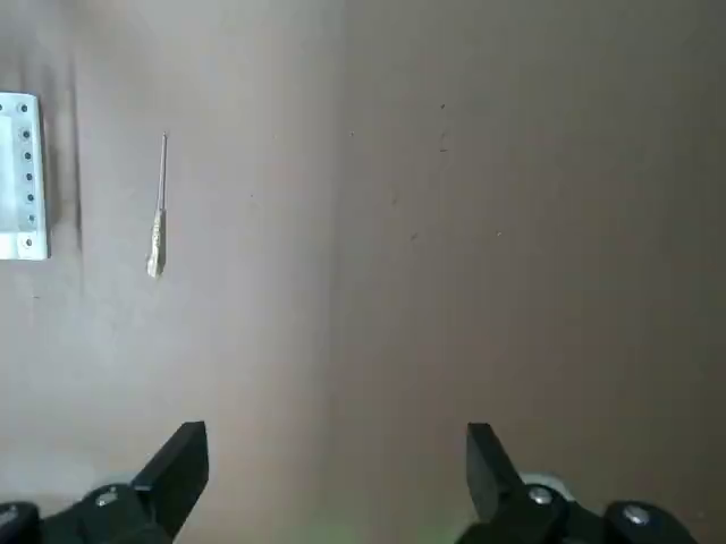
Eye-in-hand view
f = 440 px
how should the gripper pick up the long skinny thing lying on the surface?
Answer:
gently, across its thicker lower part
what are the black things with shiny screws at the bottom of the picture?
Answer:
they're the robot's gripper fingers.
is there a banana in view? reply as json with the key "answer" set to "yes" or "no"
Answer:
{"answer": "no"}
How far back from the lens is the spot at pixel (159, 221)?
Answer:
59.8 centimetres
